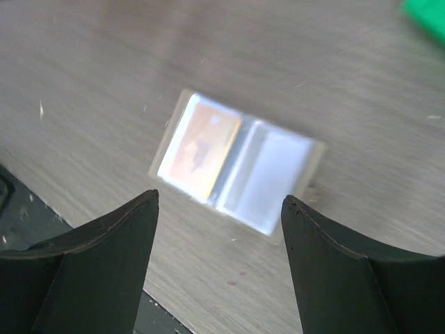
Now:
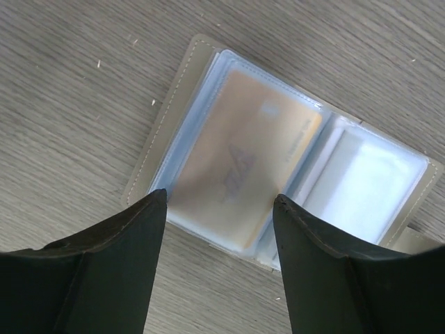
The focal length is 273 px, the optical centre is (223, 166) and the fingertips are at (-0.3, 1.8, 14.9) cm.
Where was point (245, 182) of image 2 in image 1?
[204, 159]
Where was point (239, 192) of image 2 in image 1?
[201, 165]
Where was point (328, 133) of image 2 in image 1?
[248, 129]
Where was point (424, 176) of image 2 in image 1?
[314, 151]
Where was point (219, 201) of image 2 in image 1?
[191, 171]
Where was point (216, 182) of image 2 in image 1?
[190, 161]
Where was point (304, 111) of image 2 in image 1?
[233, 118]
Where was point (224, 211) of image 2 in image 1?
[194, 176]
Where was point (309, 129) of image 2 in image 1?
[236, 128]
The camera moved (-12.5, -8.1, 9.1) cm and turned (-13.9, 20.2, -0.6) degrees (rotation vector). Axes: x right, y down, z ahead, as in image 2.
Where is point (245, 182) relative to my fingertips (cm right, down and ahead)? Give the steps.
Match in image 1: (204, 159)
Lens distortion: small
Corrected for the turn = (204, 159) rotated by (13.9, -20.2, 0.6) degrees = (97, 85)
Shift in x = 97 - 245 = -148 px
Pixels from centre = 97 - 223 = -126 px
Depth = (focal length × move right - pixels from centre × move ahead) / shift = (273 × (-12.5) - (-126) × 9.1) / (-148) = (-3412.5 - (-1146.6)) / (-148) = -2265.9 / (-148) = 15.3 cm
Right of the camera = (x - centre x) × depth / focal length = (245 - 223) × 15.3 / 273 = 1.2 cm
Down from the camera = (y - centre y) × depth / focal length = (182 - 166) × 15.3 / 273 = 0.9 cm
From the fingertips = (right, down, depth) - fingertips = (1.2, 0.9, 15.3) - (-0.3, 1.8, 14.9) = (1.5, -0.9, 0.4) cm
If I closed now, would that point be between the fingertips? maybe
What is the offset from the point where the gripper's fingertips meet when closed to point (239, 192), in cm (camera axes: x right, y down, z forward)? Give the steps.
Match in image 1: (201, 165)
Lens distortion: small
Corrected for the turn = (201, 165) rotated by (13.9, -20.2, 0.6) degrees = (94, 92)
Shift in x = 94 - 239 = -145 px
Pixels from centre = 94 - 223 = -129 px
Depth = (focal length × move right - pixels from centre × move ahead) / shift = (273 × (-12.5) - (-129) × 9.1) / (-145) = (-3412.5 - (-1173.9)) / (-145) = -2238.6 / (-145) = 15.4 cm
Right of the camera = (x - centre x) × depth / focal length = (239 - 223) × 15.4 / 273 = 0.9 cm
Down from the camera = (y - centre y) × depth / focal length = (192 - 166) × 15.4 / 273 = 1.5 cm
From the fingertips = (right, down, depth) - fingertips = (0.9, 1.5, 15.4) - (-0.3, 1.8, 14.9) = (1.2, -0.3, 0.5) cm
If I closed now, would that point be between the fingertips? maybe
